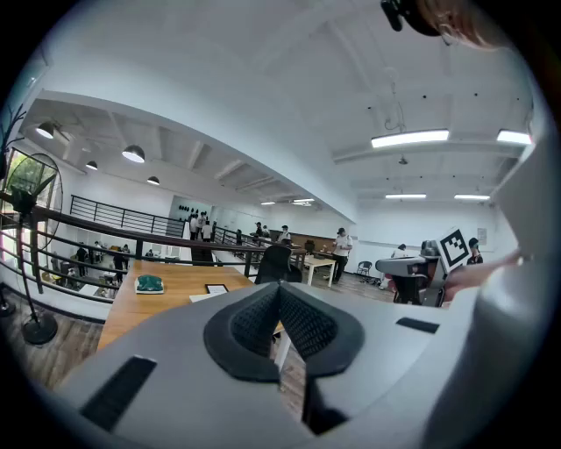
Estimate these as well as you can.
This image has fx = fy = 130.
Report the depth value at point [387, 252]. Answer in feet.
about 13.7 feet
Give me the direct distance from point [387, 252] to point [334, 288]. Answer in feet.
about 9.3 feet
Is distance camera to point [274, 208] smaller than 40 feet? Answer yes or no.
yes
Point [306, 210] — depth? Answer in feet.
about 21.7 feet
